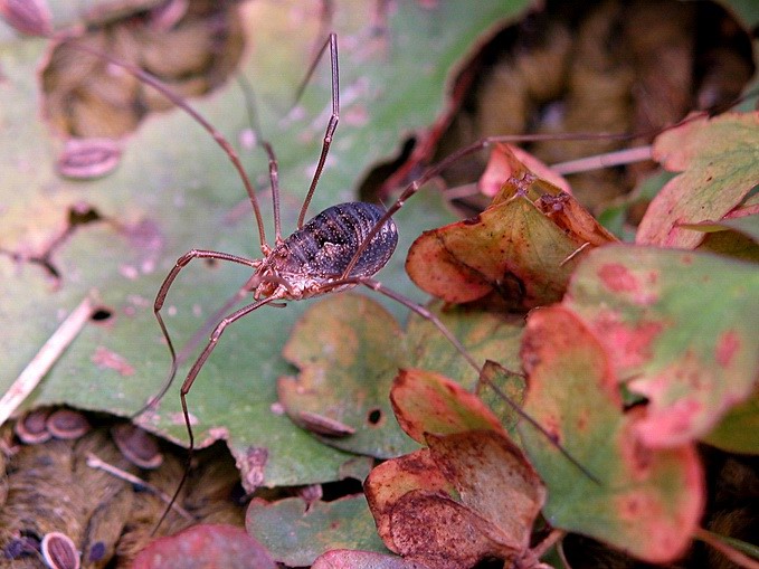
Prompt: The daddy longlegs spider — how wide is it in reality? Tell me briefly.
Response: Around 1.0 inches across.

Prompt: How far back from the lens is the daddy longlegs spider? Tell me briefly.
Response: That's 2.3 inches.

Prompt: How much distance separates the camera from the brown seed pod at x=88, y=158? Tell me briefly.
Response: About 2.6 inches.

